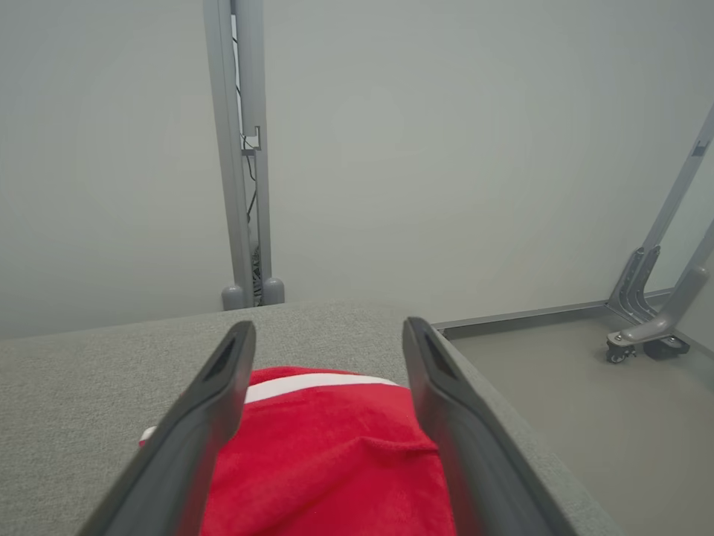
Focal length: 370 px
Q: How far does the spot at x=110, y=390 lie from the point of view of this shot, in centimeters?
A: Somewhere near 23.7 centimeters.
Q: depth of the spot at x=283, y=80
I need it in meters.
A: About 0.540 meters.
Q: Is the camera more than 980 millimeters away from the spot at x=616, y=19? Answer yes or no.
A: no
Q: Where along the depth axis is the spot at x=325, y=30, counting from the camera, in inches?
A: That's 20.9 inches.
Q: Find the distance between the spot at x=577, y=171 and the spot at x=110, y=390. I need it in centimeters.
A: Roughly 90.0 centimeters.
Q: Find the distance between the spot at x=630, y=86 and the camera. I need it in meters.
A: It's roughly 0.752 meters from the lens.
